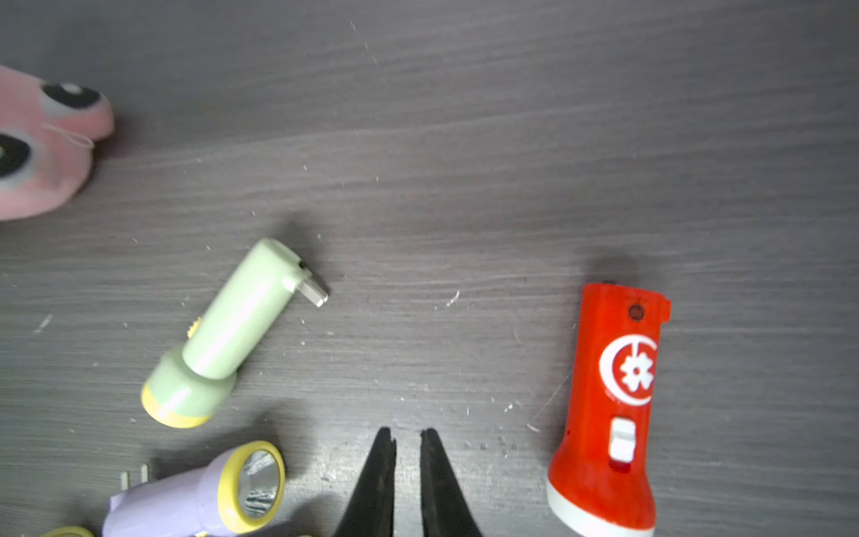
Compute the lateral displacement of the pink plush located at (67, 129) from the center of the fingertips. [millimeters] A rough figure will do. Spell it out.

Two hundred forty millimetres left

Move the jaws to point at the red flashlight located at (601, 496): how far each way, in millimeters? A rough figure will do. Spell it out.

Eighty-eight millimetres right, then sixty-four millimetres down

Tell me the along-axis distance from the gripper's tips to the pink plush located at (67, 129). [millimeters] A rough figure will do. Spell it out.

One hundred sixty millimetres

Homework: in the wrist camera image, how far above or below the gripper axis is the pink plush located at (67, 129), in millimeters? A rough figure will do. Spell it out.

Seventy-seven millimetres up

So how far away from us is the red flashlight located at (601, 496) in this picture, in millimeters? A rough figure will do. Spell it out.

One hundred forty-one millimetres

